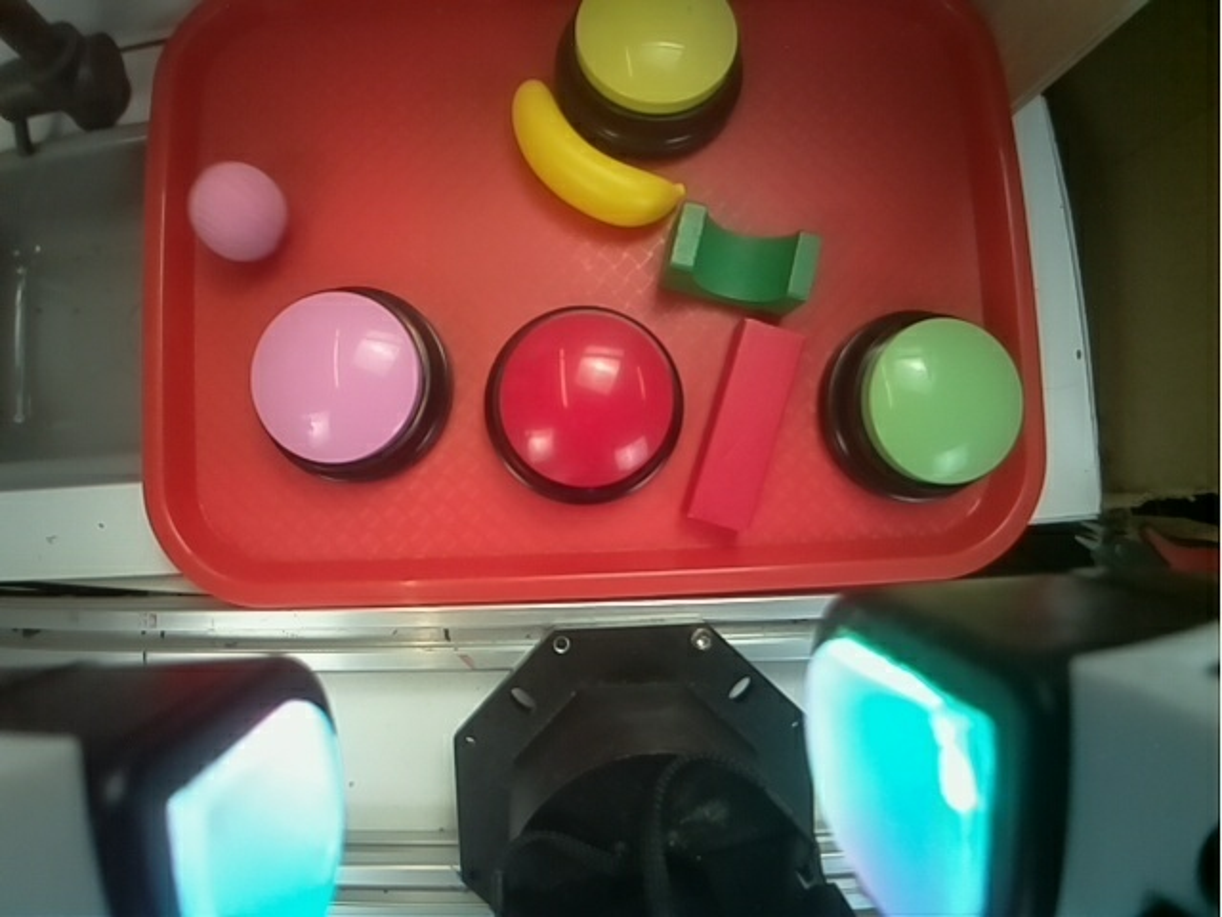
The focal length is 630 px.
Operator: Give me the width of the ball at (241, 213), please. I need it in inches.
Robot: 1.7 inches.
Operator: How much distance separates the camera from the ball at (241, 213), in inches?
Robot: 10.4 inches.
